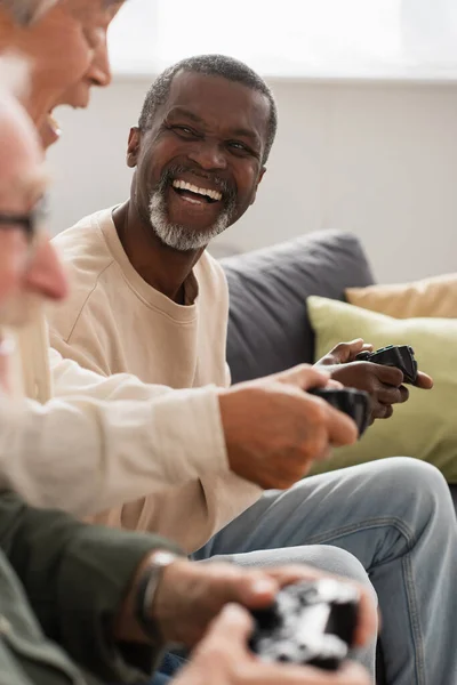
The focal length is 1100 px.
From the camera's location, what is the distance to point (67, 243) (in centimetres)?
166

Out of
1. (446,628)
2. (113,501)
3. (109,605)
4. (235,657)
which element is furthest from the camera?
(446,628)

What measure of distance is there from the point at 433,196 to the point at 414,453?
1.41m

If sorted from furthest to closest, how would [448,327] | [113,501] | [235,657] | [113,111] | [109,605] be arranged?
[113,111], [448,327], [113,501], [109,605], [235,657]

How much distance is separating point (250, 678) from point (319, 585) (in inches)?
5.0

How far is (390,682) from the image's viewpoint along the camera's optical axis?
1777mm

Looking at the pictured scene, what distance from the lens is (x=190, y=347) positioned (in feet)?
5.68

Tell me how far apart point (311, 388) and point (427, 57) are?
242cm

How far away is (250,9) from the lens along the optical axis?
3.23 metres

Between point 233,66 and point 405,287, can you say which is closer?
point 233,66

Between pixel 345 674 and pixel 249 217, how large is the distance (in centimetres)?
274

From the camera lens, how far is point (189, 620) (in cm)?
88

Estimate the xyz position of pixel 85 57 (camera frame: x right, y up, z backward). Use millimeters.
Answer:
(-146, 291, -1124)

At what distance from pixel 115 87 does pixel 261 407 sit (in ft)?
7.79

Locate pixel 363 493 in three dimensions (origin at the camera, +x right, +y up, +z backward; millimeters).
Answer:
(223, -249, -1814)

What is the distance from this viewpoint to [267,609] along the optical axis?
2.65ft

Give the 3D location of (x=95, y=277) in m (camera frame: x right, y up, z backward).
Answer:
(-0.19, 0.09, -1.61)

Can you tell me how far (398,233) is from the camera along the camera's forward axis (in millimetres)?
3492

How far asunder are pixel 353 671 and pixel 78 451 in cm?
38

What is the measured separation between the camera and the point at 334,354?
168cm

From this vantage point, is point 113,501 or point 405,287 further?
point 405,287

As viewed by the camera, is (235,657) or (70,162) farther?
(70,162)

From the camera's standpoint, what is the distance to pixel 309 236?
278 cm
